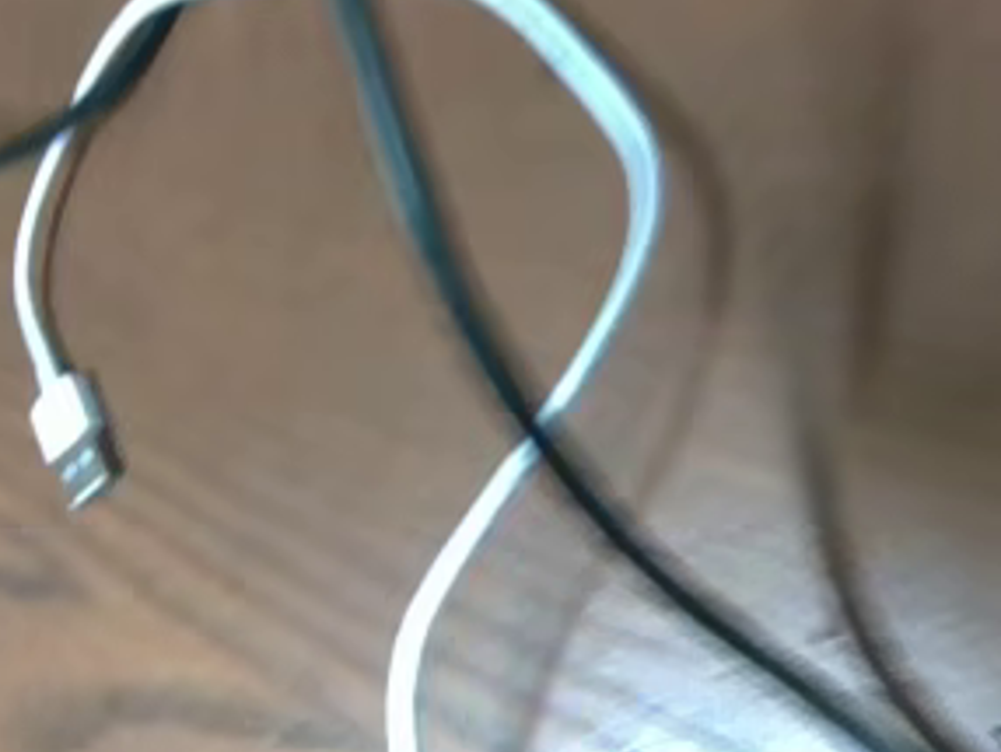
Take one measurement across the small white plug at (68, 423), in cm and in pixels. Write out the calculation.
Physical size ≈ 2.8 cm
Opposite edges: (52, 378), (95, 493)
Apparent size = √((95 - 52)² + (493 - 378)²) = 123 px
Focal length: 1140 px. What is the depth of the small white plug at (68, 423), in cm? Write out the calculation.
Distance from the camera = focal length · physical size / apparent size = 1140 · 2.8 / 123 = 26.0 cm
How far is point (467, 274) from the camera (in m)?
0.193
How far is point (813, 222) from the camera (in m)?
0.161
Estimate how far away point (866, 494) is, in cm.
15.7
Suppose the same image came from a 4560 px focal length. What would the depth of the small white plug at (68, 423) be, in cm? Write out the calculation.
Distance from the camera = focal length · physical size / apparent size = 4560 · 2.8 / 123 = 103.8 cm
